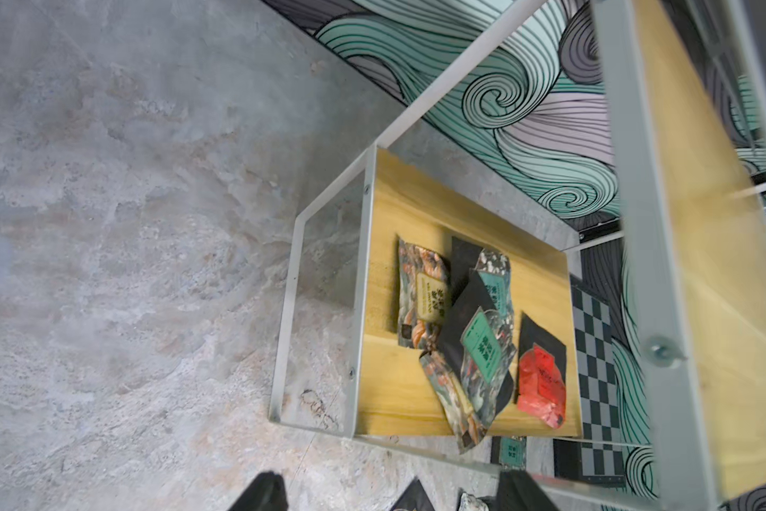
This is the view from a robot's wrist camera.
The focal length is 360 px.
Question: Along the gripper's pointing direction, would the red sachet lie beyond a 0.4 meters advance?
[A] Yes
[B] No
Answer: B

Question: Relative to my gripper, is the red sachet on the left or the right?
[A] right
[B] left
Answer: A

